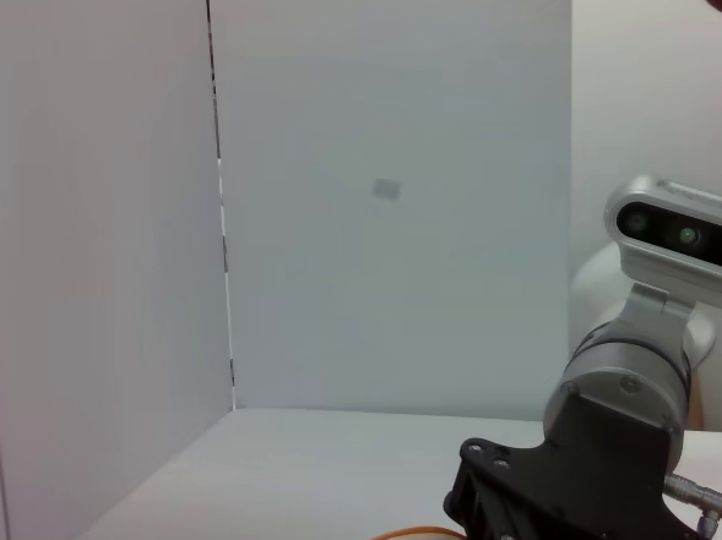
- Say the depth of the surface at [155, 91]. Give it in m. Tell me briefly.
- Approximately 0.778m.
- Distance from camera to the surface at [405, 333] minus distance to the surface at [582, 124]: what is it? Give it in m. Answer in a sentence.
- My estimate is -0.386m.
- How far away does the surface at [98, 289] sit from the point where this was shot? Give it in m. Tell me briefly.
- Depth: 0.674m.
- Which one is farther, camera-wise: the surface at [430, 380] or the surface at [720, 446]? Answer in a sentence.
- The surface at [430, 380] sits farther back.
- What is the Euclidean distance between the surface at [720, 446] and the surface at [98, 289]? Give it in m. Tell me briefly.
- About 0.629m.
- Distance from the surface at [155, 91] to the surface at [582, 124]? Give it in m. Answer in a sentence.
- That's roughly 0.788m.
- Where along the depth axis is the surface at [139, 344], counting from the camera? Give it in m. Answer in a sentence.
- The surface at [139, 344] sits about 0.741m away.
